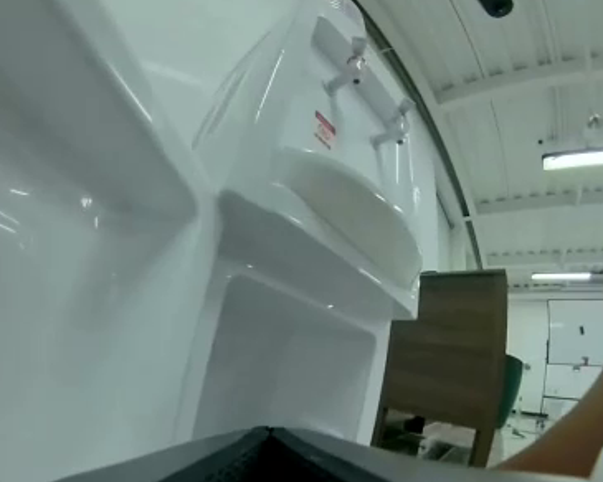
Say whether pixel (x=52, y=339) is located less than 5 cm from the camera that shot this. -> no
how far away is pixel (x=471, y=200) from the camera in this shot
Tell me briefly. -> The depth is 386.8 cm.
What's the range from the camera to pixel (x=389, y=180)? Tell me briefly. -> 40.3 cm or so.
Now determine: pixel (x=260, y=197) or pixel (x=166, y=144), which is farther from the camera? Tell me briefly. -> Farther: pixel (x=260, y=197)
Where along the depth axis is pixel (x=445, y=243), counting from the camera? Tell me briefly. -> Close to 369.4 cm.
